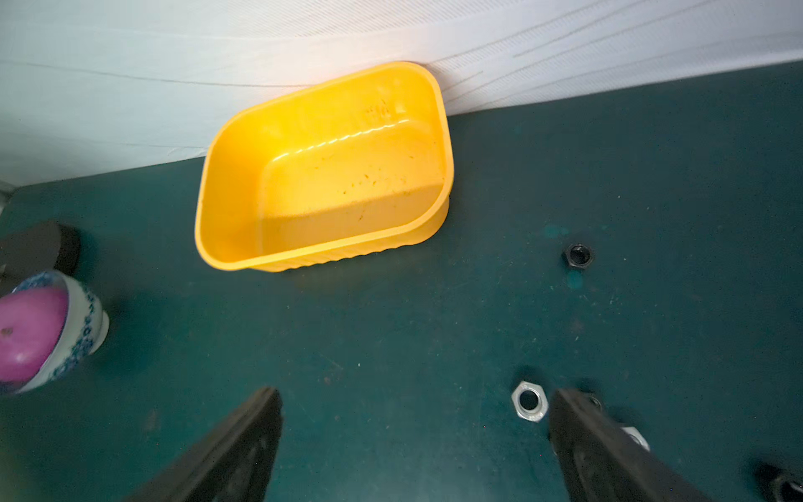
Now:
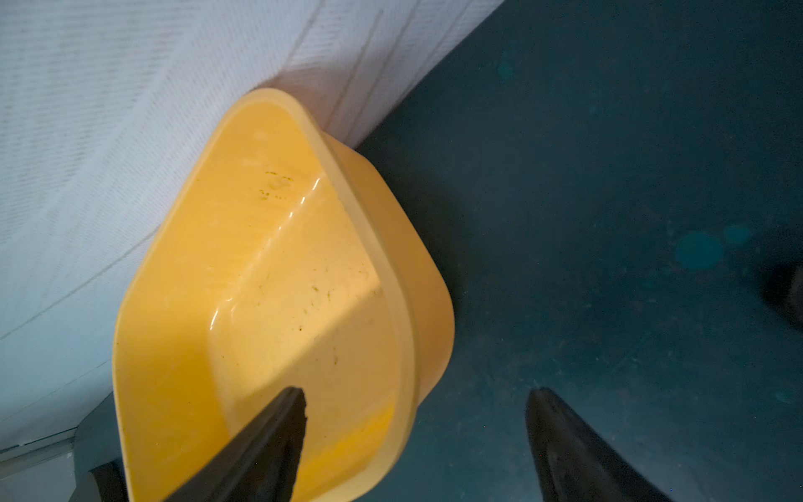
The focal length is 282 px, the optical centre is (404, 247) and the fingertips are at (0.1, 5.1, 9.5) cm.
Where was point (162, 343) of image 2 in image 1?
[245, 151]
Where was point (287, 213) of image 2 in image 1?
[370, 128]
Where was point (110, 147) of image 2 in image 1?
[334, 38]
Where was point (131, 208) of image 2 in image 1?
[302, 66]
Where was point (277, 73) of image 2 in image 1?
[425, 63]
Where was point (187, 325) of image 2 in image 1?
[260, 153]
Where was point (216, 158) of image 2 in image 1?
[370, 77]
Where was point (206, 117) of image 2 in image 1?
[382, 57]
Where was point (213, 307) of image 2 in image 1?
[282, 153]
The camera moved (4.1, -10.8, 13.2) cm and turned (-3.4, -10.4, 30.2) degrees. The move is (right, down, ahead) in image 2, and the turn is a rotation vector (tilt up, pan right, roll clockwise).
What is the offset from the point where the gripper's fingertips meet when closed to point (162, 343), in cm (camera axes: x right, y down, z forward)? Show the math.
In image 1: (245, 151)
Lens distortion: small, but non-square pixels can throw off triangulation
Estimated depth ≈ 22.5 cm
Right of the camera ≈ -19.5 cm
Down from the camera ≈ 7.2 cm
From the fingertips = (right, down, depth) − fingertips = (-19.5, 7.2, 22.5) − (0.1, 5.1, 9.5) = (-19.6, 2.1, 13.0) cm
Between the fingers? no
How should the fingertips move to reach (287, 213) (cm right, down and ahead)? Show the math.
In image 1: (370, 128)
Lens distortion: small, but non-square pixels can throw off triangulation
Estimated depth ≈ 20.6 cm
Right of the camera ≈ -8.6 cm
Down from the camera ≈ -2.3 cm
From the fingertips = (right, down, depth) − fingertips = (-8.6, -2.3, 20.6) − (0.1, 5.1, 9.5) = (-8.7, -7.4, 11.1) cm
Between the fingers? no
